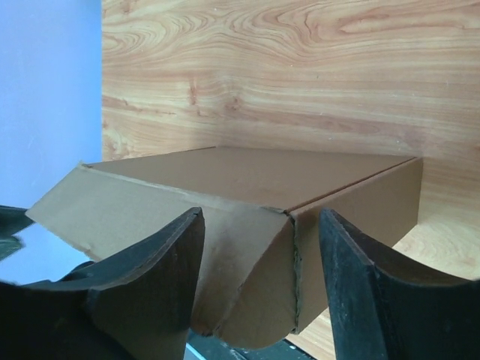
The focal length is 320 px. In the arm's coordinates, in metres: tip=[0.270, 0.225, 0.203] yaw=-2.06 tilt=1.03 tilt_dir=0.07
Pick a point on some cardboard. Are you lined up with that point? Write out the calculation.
Cardboard: pixel (260, 190)
Spot straight below the gripper: (248, 217)
Error right in the image ≈ -0.016 m, ignoring height (the point only appears right of the landing spot because of the viewpoint)
Error up in the image ≈ 0.009 m
Image right, in the arm's axes = (cos(yaw), sin(yaw)) = (cos(-2.06), sin(-2.06)) = (-0.470, -0.883)
Image up, in the arm's axes = (-sin(yaw), cos(yaw)) = (0.883, -0.470)
Move = error right · image right + error up · image up = -0.016 · (-0.470, -0.883) + 0.009 · (0.883, -0.470) = (0.015, 0.010) m
Target = tip + move = (0.270, 0.225) + (0.015, 0.010) = (0.285, 0.235) m
Length of the move = √(0.015² + 0.010²) = 0.018 m
Lined up (within 0.02 m)? 0.018 < 0.02, so yes
